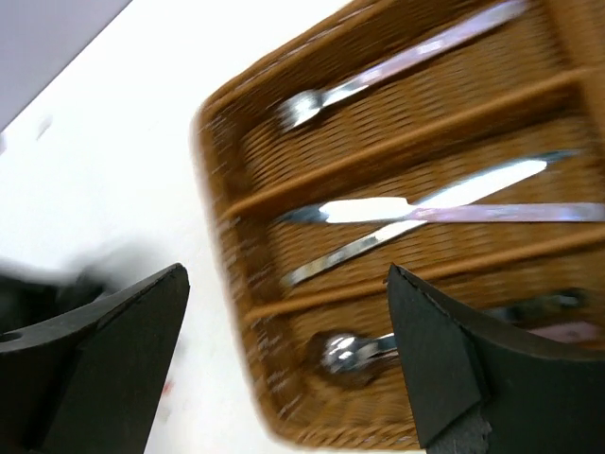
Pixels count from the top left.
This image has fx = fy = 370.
### Nearer to camera: the spoon located at (x=346, y=354), or the spot at pixel (x=468, y=250)?
(A) the spot at pixel (x=468, y=250)
(B) the spoon located at (x=346, y=354)
(A) the spot at pixel (x=468, y=250)

### Has the spot at pixel (x=230, y=280) got more than 0.2 m of space between it and the camera?
(A) Yes
(B) No
(A) Yes

### The spot at pixel (x=94, y=358) or the tray located at (x=219, y=181), farther from camera?
(A) the tray located at (x=219, y=181)
(B) the spot at pixel (x=94, y=358)
(A) the tray located at (x=219, y=181)

### Tell me how far into the scene the fork located at (x=311, y=99) sits, measured from the camera.
(A) 0.312 m
(B) 1.449 m
(C) 0.673 m
(A) 0.312 m

### Estimate the camera's range to the spot at pixel (x=363, y=123).
(A) 0.306 m
(B) 0.656 m
(A) 0.306 m

### Please tell me whether the spot at pixel (x=372, y=92) or the spot at pixel (x=538, y=351) is farther from the camera.
(A) the spot at pixel (x=538, y=351)
(B) the spot at pixel (x=372, y=92)
(B) the spot at pixel (x=372, y=92)

### How far away does the spot at pixel (x=332, y=183) sit from the point where this was shot?
(A) 0.293 m
(B) 0.091 m
(C) 0.135 m
(D) 0.199 m
(A) 0.293 m

### how far is it the spot at pixel (x=538, y=351) to the fork located at (x=311, y=99)
(A) 0.137 m
(B) 0.281 m
(B) 0.281 m

